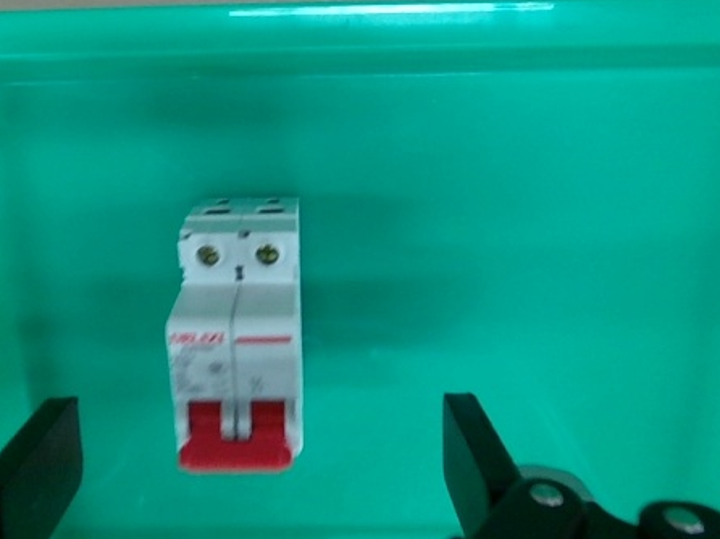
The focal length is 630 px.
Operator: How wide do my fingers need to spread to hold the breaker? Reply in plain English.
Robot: Looks like 38 millimeters.
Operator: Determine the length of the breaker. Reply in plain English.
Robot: Estimated 87 millimeters.
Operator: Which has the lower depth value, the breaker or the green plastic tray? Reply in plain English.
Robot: The breaker is nearer the lens.
